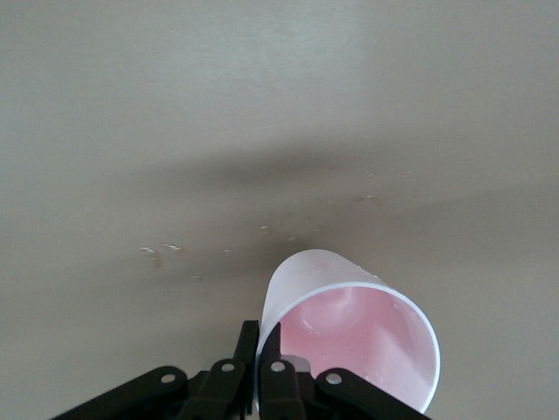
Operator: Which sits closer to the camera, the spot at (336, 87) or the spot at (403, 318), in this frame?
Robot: The spot at (403, 318)
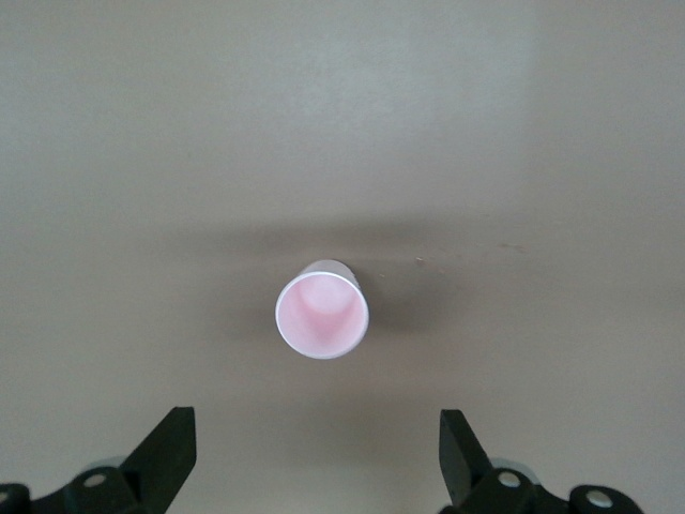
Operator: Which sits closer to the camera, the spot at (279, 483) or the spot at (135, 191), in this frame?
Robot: The spot at (135, 191)
